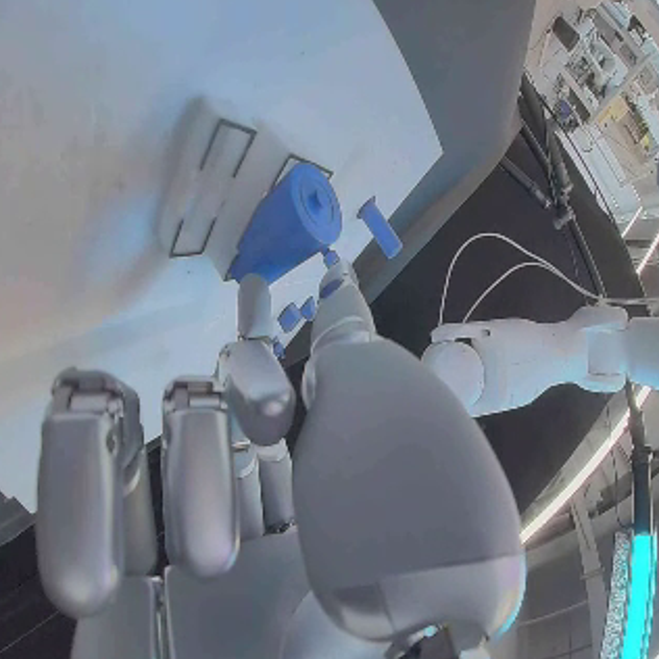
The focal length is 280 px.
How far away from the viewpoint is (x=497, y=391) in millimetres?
342

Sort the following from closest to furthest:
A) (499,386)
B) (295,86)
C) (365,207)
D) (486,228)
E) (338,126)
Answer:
(295,86)
(338,126)
(365,207)
(499,386)
(486,228)

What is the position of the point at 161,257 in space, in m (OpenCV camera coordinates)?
(-0.082, -0.030, 0.123)

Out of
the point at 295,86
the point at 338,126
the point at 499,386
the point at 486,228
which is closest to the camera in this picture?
the point at 295,86

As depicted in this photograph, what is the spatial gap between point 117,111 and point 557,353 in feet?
1.681

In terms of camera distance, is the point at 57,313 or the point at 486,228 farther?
the point at 486,228

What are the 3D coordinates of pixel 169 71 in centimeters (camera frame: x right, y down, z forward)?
(-4.8, -6.7, 6.7)

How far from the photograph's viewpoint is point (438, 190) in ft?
1.332

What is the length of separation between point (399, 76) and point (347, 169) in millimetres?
63

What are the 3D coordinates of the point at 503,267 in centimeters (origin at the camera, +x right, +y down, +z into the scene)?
(45.7, -13.6, 66.2)

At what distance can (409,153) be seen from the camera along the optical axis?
0.239 meters

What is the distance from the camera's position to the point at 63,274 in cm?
8.1

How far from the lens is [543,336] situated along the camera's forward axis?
1.184 feet

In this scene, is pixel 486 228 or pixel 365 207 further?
pixel 486 228

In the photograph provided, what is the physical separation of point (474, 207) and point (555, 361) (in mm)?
429

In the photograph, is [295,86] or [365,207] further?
[365,207]

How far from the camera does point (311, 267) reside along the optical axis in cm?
26.6

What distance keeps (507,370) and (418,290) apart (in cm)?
44.7

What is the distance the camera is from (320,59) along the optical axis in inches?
4.13

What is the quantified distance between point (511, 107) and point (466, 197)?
0.285 meters

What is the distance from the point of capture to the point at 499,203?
2.092 feet

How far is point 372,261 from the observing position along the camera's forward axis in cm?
45.4

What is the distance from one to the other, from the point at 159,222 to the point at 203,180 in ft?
0.093
